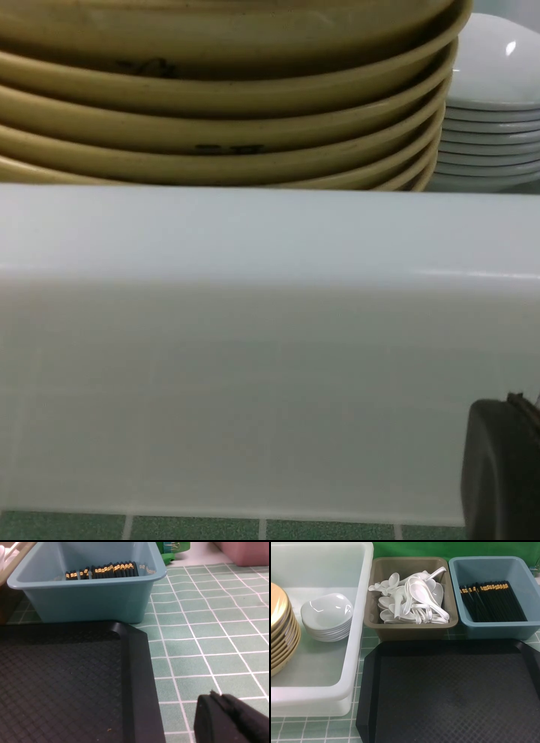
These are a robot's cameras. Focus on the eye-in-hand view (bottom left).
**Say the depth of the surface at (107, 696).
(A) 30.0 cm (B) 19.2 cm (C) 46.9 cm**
(A) 30.0 cm

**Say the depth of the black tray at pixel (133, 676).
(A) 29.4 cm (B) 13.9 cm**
(A) 29.4 cm

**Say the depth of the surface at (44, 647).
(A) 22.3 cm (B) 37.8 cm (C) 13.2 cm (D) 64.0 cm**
(B) 37.8 cm

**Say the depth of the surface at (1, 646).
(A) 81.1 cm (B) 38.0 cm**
(B) 38.0 cm

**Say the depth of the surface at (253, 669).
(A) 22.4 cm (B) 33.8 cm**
(B) 33.8 cm

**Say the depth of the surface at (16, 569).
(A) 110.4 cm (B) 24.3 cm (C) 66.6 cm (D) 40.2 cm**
(D) 40.2 cm

